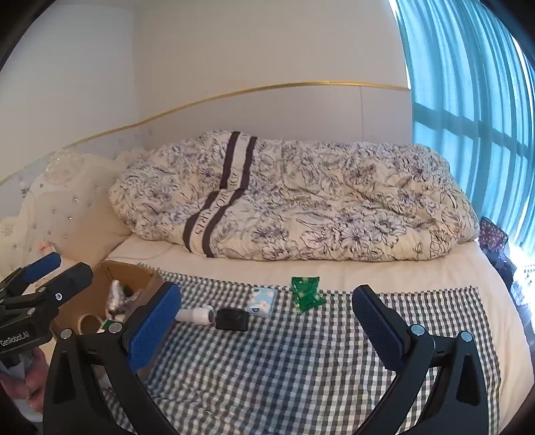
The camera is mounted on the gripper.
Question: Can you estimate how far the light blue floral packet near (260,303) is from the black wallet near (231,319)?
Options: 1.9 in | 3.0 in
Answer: 3.0 in

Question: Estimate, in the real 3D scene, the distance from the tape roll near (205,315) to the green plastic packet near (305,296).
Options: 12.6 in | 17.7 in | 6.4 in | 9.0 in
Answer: 9.0 in

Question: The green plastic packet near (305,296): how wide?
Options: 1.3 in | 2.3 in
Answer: 2.3 in

